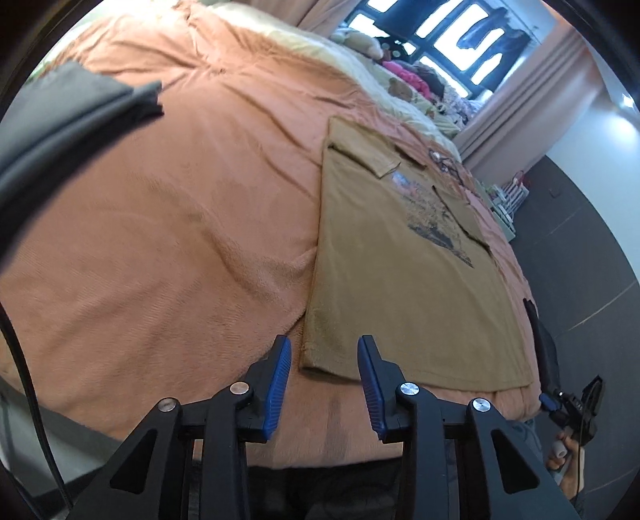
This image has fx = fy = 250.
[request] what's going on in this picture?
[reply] a gripper is facing a bed with a peach blanket, where a brown t-shirt is laid out with some dark folded fabric off to the left and a window with hanging clothes in the background.
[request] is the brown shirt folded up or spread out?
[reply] it's spread out flat on the bed.
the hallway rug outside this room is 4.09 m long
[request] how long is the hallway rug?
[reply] 4.09 m
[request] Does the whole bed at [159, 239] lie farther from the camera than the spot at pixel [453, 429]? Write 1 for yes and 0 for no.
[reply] 1
